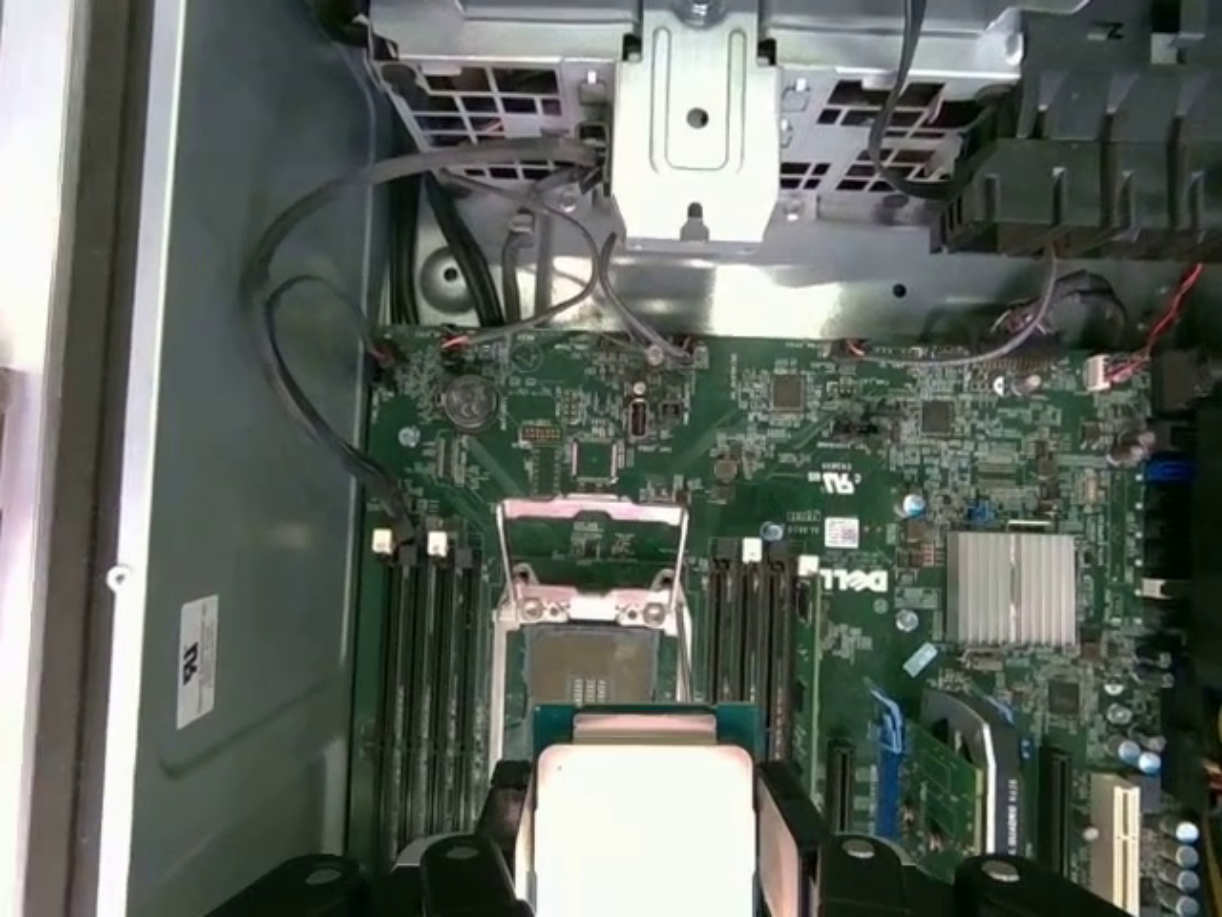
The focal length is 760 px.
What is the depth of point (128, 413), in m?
0.145
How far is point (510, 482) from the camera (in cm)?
29.4
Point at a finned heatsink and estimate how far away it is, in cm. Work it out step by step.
Pixel: (1007, 587)
Edge pixels: (948, 588), (1076, 591)
Span in pixels = √((1076 - 948)² + (591 - 588)²) = 128 px
Physical span ≈ 4.5 cm
Depth = focal length · physical span / span in pixels = 760 · 4.5 / 128 = 26.7 cm
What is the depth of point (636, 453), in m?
0.294
